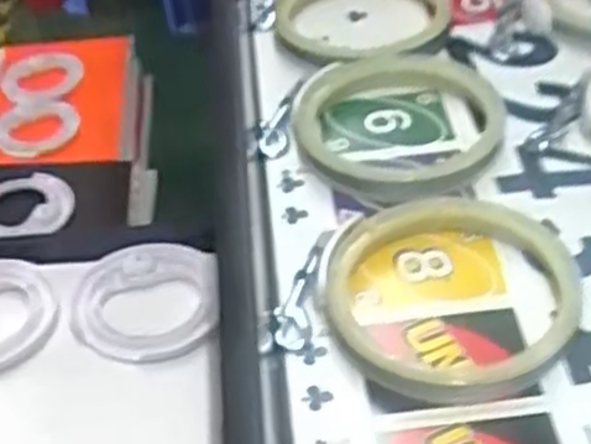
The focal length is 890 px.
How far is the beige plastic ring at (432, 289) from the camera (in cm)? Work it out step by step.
Edges: (314, 301), (583, 301)
Actual span ≈ 13.7 cm
Span in pixels = 583 - 314 = 269 px
Depth = focal length × actual span / span in pixels = 890 × 13.7 / 269 = 45.3 cm
